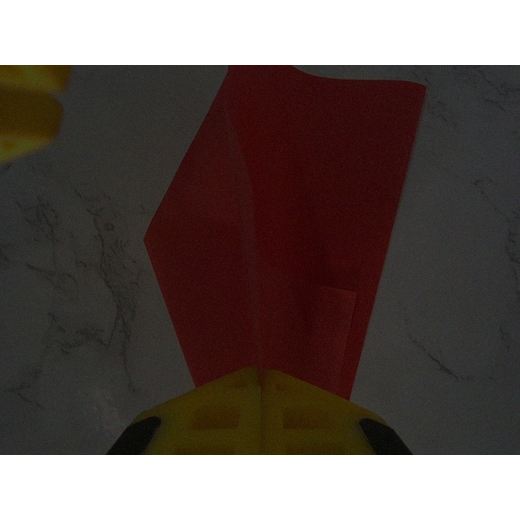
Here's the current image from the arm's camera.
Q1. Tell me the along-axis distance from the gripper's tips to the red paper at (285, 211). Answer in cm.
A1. 5.5 cm.

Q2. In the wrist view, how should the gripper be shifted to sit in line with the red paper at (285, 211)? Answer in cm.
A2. Right by 0.9 cm / up by 3.7 cm.

